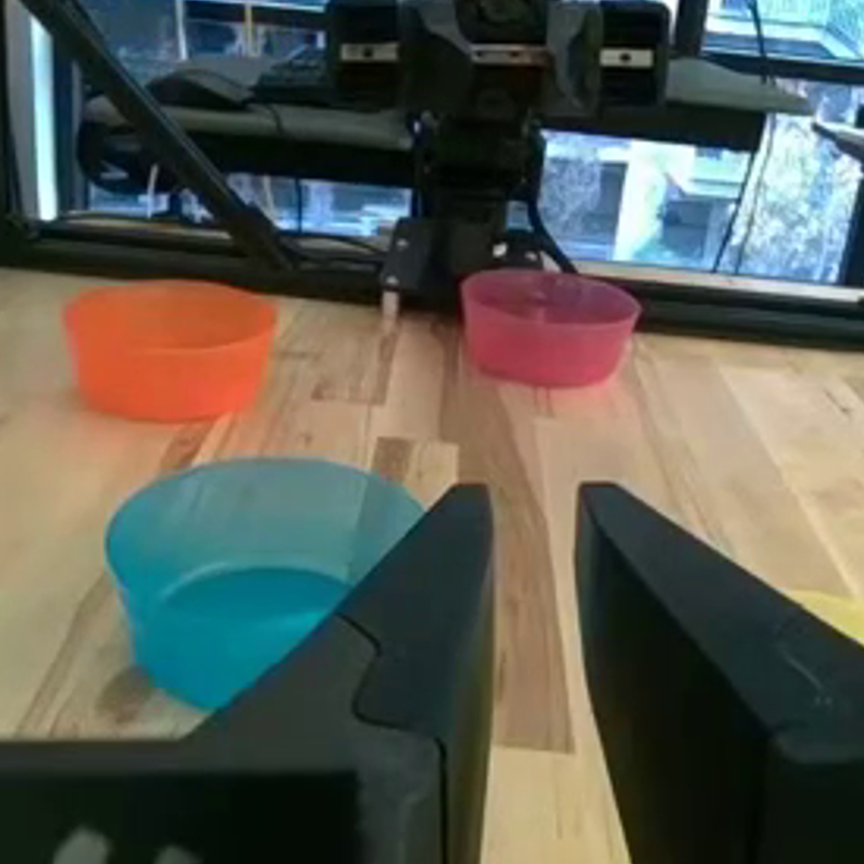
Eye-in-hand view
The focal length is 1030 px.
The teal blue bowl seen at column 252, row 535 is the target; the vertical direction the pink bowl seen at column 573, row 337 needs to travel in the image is down.
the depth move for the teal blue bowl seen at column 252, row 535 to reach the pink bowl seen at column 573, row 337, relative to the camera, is farther
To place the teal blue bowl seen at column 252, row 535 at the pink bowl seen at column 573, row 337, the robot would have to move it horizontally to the right in the image.
